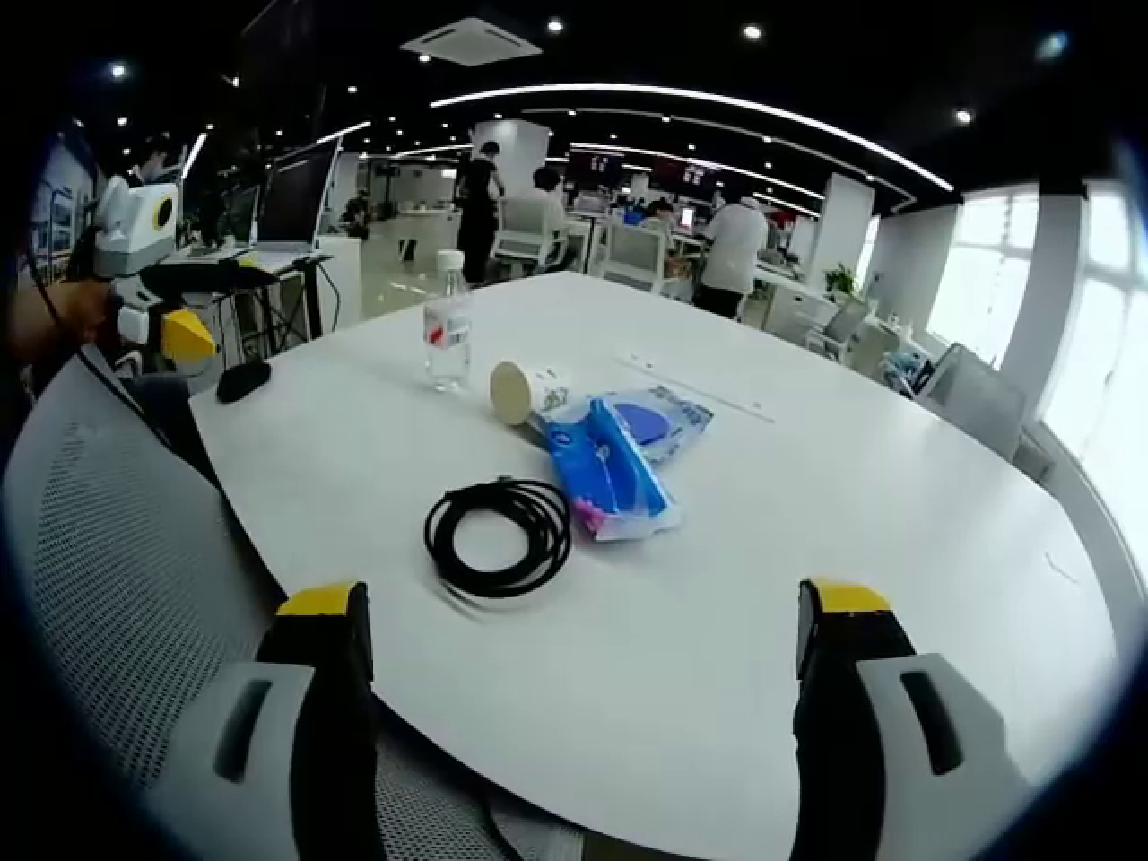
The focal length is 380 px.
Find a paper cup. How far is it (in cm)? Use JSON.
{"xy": [521, 390], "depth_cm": 40.4}
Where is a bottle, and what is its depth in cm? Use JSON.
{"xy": [449, 313], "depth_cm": 41.5}
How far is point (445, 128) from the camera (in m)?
4.489
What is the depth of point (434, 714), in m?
0.163
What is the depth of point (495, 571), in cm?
26.0
